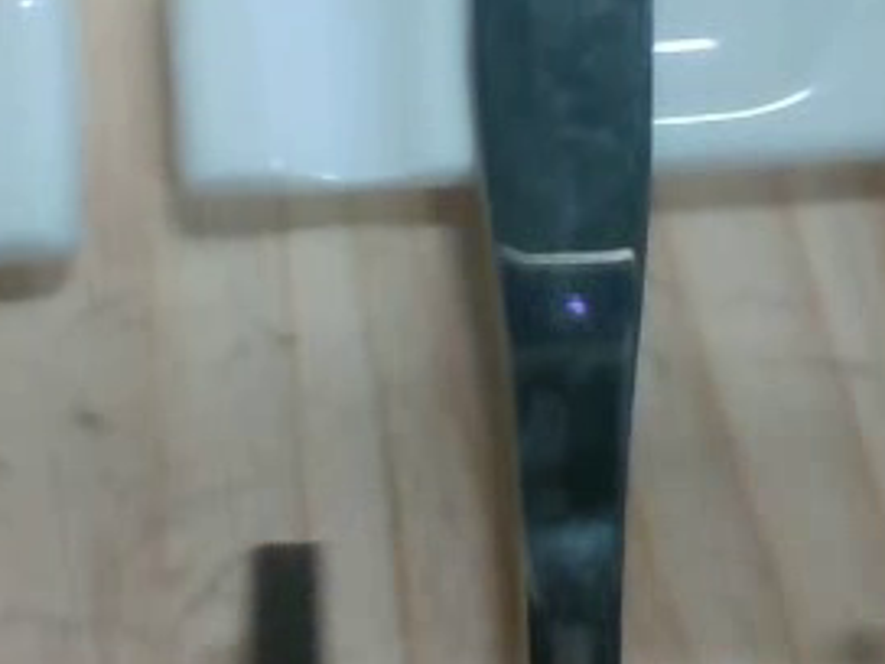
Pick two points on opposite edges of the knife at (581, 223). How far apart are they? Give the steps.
True size ≈ 1.8 cm
Opposite edges: (489, 223), (649, 224)
Apparent size = √((649 - 489)² + (224 - 223)²) = 160 px
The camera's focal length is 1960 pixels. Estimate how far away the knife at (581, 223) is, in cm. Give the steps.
Distance = focal length · true size / apparent size = 1960 · 1.8 / 160 = 22.1 cm
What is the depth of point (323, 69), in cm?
22.4
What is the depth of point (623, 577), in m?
0.220
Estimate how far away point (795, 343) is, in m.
0.224
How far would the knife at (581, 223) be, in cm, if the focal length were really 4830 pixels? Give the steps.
Distance = focal length · true size / apparent size = 4830 · 1.8 / 160 = 54.3 cm
